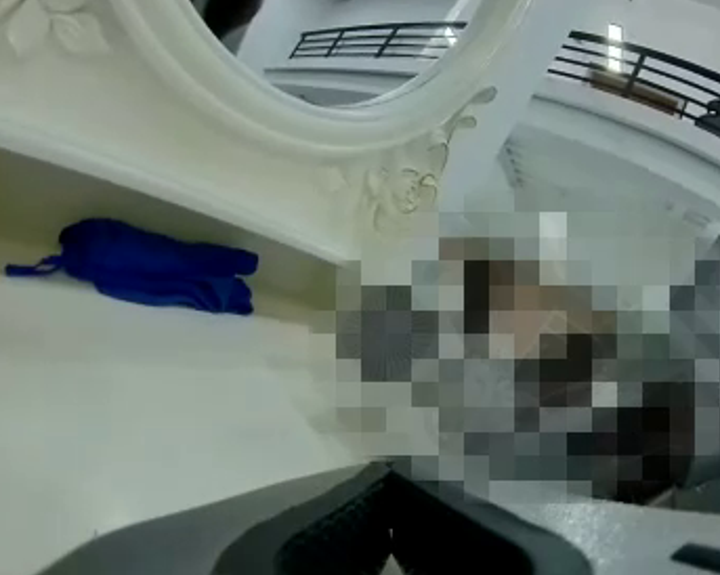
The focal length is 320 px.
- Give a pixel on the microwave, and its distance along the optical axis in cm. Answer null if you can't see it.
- null
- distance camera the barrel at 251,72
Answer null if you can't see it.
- null
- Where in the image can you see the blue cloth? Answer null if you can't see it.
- 141,269
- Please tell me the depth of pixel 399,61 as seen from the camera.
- Approximately 333.6 cm.
